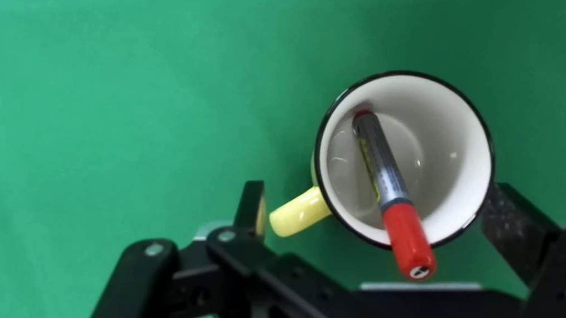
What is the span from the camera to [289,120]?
0.295 metres

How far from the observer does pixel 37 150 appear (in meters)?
0.289

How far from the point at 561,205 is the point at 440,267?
10.3cm

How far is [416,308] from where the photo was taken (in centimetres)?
8.9

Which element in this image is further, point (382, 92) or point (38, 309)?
point (38, 309)

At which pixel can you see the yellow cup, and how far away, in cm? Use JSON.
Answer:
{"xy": [456, 142], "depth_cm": 22.3}

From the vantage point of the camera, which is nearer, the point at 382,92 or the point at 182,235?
the point at 382,92

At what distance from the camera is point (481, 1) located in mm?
304

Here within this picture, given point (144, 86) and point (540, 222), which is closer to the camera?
point (540, 222)

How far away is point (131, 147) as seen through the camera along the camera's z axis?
0.291 meters

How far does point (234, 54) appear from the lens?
0.975ft

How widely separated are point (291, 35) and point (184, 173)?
127mm

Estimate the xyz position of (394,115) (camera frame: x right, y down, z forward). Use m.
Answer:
(0.073, -0.029, 0.262)

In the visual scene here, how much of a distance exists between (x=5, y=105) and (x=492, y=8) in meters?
0.362

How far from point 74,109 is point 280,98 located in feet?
0.474

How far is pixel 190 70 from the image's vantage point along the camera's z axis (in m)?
0.296

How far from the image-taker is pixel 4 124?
290mm

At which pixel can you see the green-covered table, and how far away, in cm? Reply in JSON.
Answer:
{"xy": [110, 86], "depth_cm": 29.3}

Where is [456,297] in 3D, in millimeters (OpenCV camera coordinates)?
(40, 32, 92)
